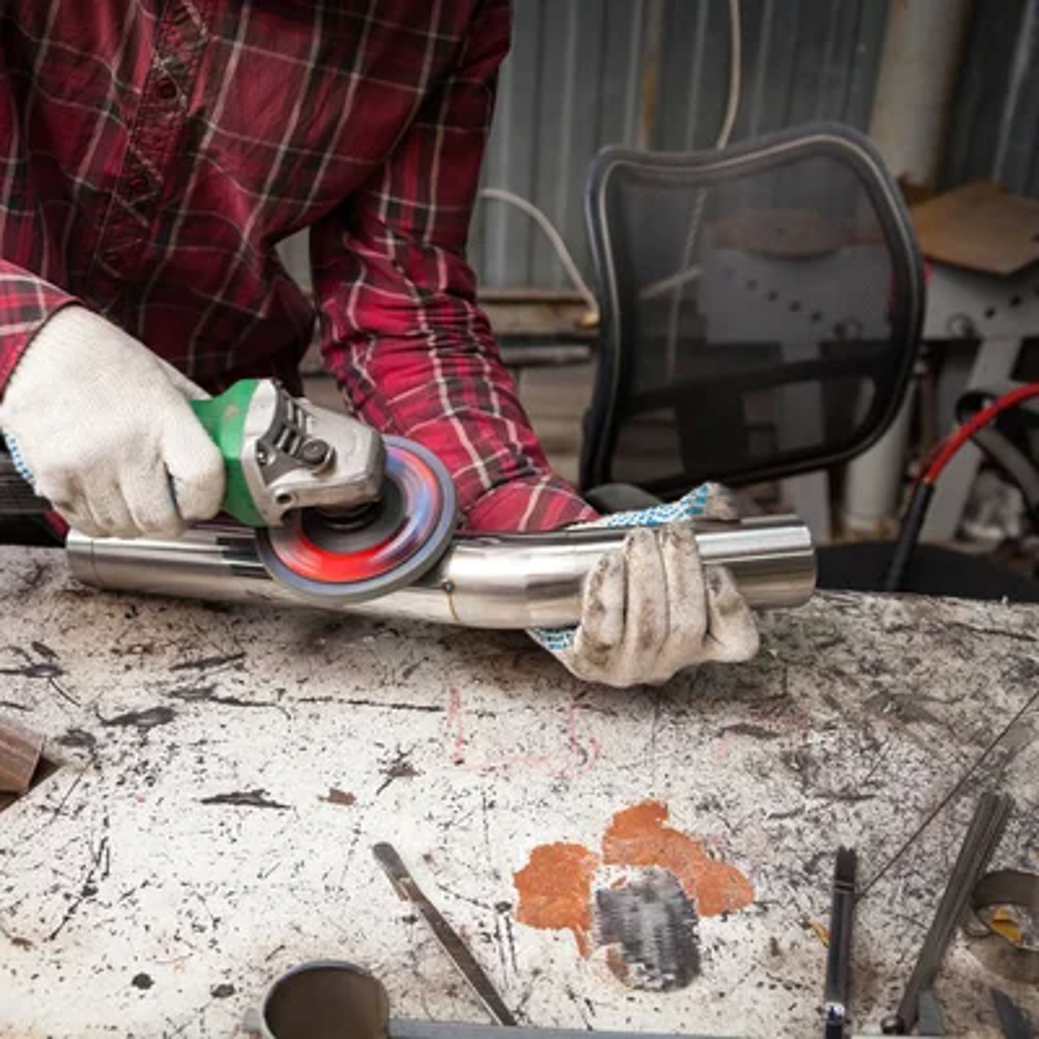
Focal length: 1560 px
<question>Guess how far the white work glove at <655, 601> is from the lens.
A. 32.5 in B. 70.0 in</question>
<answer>A.</answer>
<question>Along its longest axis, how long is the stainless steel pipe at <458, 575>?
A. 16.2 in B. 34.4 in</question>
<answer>A.</answer>
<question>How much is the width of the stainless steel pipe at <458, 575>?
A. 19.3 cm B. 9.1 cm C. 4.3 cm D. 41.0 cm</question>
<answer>C.</answer>
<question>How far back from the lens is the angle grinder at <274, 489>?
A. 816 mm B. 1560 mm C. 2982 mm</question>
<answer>A.</answer>
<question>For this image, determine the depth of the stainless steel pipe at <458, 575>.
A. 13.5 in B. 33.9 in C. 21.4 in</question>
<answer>B.</answer>
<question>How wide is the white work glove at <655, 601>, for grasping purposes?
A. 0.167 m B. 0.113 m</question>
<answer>B.</answer>
